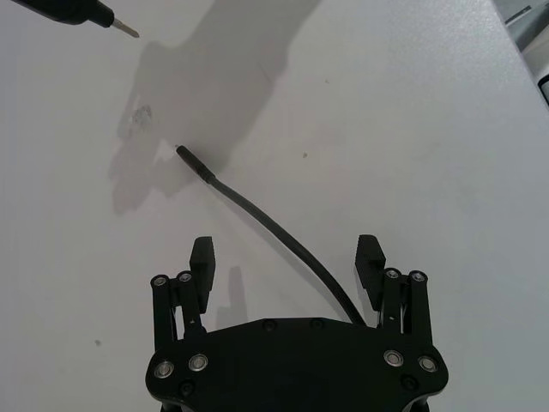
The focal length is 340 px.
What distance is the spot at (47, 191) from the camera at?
About 325 millimeters

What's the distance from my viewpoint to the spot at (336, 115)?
About 224 millimeters

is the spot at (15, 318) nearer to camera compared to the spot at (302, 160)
No

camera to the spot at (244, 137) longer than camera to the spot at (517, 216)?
Yes

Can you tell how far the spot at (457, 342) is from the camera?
About 208 millimeters

